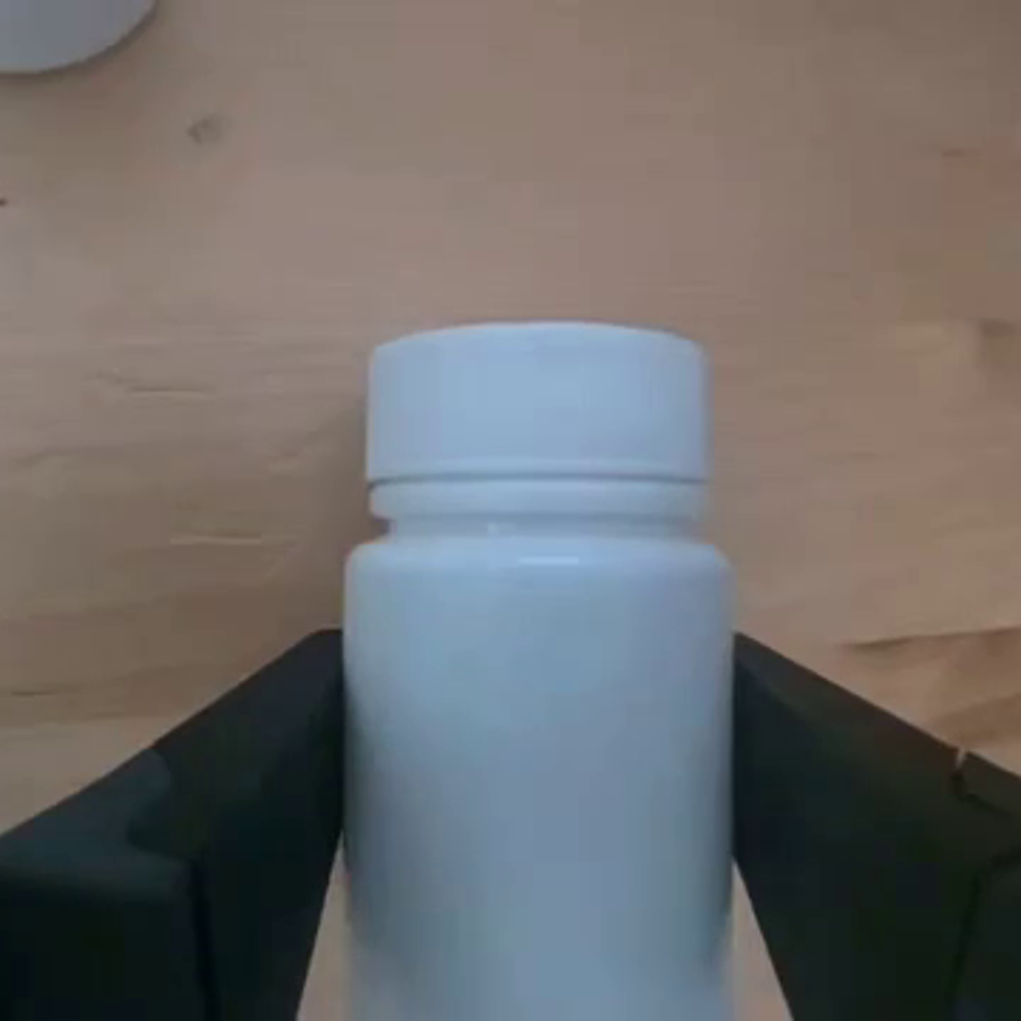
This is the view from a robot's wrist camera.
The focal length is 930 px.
Prompt: Going from the bottom of the image toward the top, which do you get to later: the cap @ x=503, y=398 or the plain white bottle @ x=540, y=585?
Response: The cap.

Prompt: If detections are sorted by top-left-origin y in ascending order, which comes first, the plain white bottle @ x=540, y=585 or the cap @ x=503, y=398?
Response: The cap.

